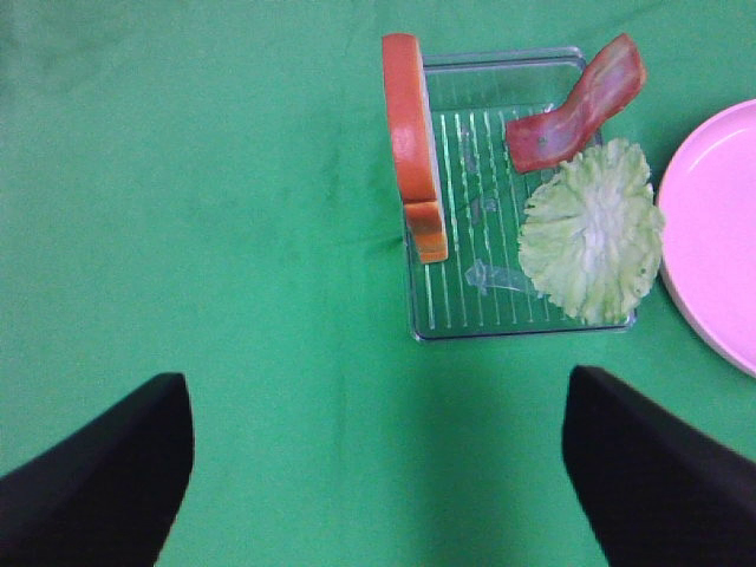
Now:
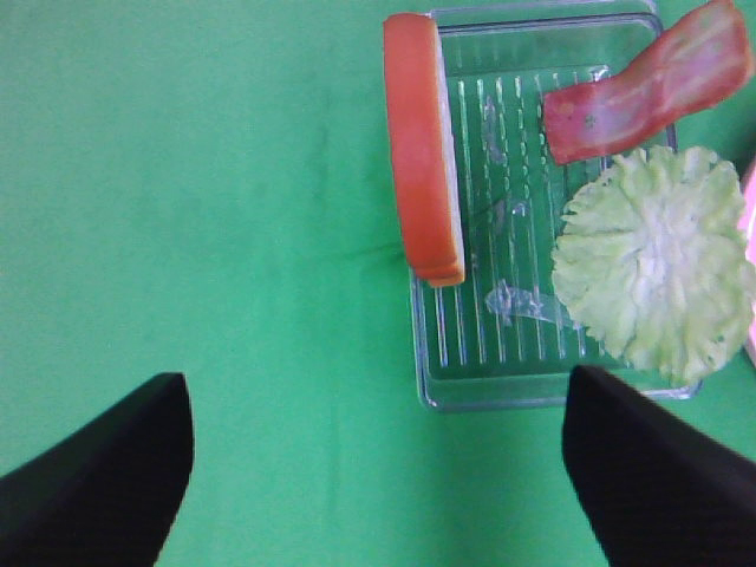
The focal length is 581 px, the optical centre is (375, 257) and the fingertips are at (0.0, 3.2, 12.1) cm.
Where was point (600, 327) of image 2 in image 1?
[559, 294]
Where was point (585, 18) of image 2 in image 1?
[530, 61]
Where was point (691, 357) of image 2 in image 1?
[626, 295]
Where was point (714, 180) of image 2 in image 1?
[628, 158]
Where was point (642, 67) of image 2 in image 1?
[575, 95]
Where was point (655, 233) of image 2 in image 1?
[594, 213]
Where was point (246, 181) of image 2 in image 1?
[274, 186]
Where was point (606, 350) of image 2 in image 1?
[566, 313]
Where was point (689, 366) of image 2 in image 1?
[625, 303]
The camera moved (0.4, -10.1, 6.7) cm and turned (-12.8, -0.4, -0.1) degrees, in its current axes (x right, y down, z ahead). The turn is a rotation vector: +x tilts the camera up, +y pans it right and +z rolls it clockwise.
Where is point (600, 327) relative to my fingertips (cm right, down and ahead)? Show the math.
Same point in image 1: (559, 294)
Lens distortion: small
Corrected for the turn = (559, 294) rotated by (12.8, 0.4, 0.1) degrees = (566, 164)
Disparity in y = 164 - 327 = -163 px
Pixels from centre = 164 - 257 = -93 px
Depth = (focal length * move down - pixels from centre * move ahead) / disparity = (581 * (-10.1) - (-93) * 6.7) / (-163) = (-5868.1 - (-623.1)) / (-163) = -5245 / (-163) = 32.2 cm
Right of the camera = (x - centre x) * depth / focal length = (600 - 375) * 32.2 / 581 = 12.5 cm
Down from the camera = (y - centre y) * depth / focal length = (327 - 257) * 32.2 / 581 = 3.9 cm
From the fingertips = (right, down, depth) - fingertips = (12.5, 3.9, 32.2) - (0.0, 3.2, 12.1) = (12.5, 0.7, 20.1) cm
Would the fingertips close on that exact spot? no
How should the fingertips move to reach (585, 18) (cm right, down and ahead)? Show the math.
Same point in image 1: (530, 61)
Lens distortion: small
Corrected for the turn = (530, 61) rotated by (12.8, 0.4, 0.1) degrees = (552, -99)
Disparity in y = -99 - 18 = -117 px
Pixels from centre = -99 - 257 = -356 px
Depth = (focal length * move down - pixels from centre * move ahead) / disparity = (581 * (-10.1) - (-356) * 6.7) / (-117) = (-5868.1 - (-2385.2)) / (-117) = -3482.9 / (-117) = 29.8 cm
Right of the camera ≈ 10.6 cm
Down from the camera ≈ -12.1 cm
From the fingertips = (right, down, depth) - fingertips = (10.6, -12.1, 29.8) - (0.0, 3.2, 12.1) = (10.6, -15.3, 17.7) cm
Would the fingertips close on that exact spot? no
